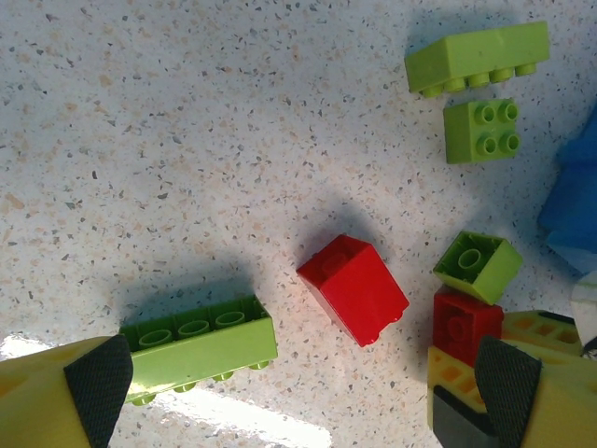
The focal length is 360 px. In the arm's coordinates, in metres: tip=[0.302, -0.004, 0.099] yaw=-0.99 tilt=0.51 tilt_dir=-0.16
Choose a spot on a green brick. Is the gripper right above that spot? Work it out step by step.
Green brick: at (471, 60)
Spot straight below the gripper: (239, 276)
Gap right in the image: about 0.104 m
Gap up in the image: about 0.103 m
Image right, in the arm's axes = (cos(yaw), sin(yaw)) = (cos(-0.99), sin(-0.99)) = (0.549, -0.836)
Image up, in the arm's axes = (-sin(yaw), cos(yaw)) = (0.836, 0.549)
Move = gap right * image right + gap up * image up = 0.104 * (0.549, -0.836) + 0.103 * (0.836, 0.549) = (0.143, -0.030) m
Target = tip + move = (0.302, -0.004) + (0.143, -0.030) = (0.445, -0.034) m
Distance to move = sqrt(0.143^2 + (-0.030)^2) = 0.146 m
Lined up (within 0.02 m)? 0.146 >= 0.02, so no
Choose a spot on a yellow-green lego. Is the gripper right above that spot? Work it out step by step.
Yellow-green lego: at (481, 134)
Spot straight below the gripper: (239, 276)
Gap right in the image: about 0.125 m
Gap up in the image: about 0.071 m
Image right, in the arm's axes = (cos(yaw), sin(yaw)) = (cos(-0.99), sin(-0.99)) = (0.549, -0.836)
Image up, in the arm's axes = (-sin(yaw), cos(yaw)) = (0.836, 0.549)
Move = gap right * image right + gap up * image up = 0.125 * (0.549, -0.836) + 0.071 * (0.836, 0.549) = (0.128, -0.066) m
Target = tip + move = (0.302, -0.004) + (0.128, -0.066) = (0.430, -0.070) m
Distance to move = sqrt(0.128^2 + (-0.066)^2) = 0.144 m
Lined up (within 0.02 m)? 0.144 >= 0.02, so no
